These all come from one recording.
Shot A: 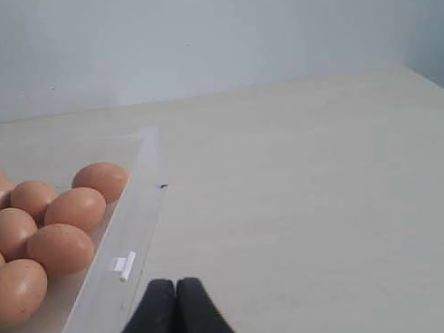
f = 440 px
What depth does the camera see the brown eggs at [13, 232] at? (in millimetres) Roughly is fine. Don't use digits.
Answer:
three hundred seventy-nine millimetres
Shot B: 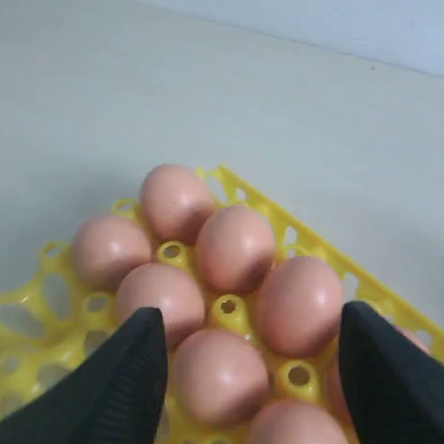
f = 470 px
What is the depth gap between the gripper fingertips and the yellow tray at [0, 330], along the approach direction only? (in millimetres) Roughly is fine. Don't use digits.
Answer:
one hundred seven millimetres
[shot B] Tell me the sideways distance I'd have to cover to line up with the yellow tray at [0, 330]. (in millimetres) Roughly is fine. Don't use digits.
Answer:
left one hundred twenty-seven millimetres
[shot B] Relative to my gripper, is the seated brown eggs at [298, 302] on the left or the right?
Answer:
right
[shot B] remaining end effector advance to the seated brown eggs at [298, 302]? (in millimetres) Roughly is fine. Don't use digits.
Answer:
eighty millimetres
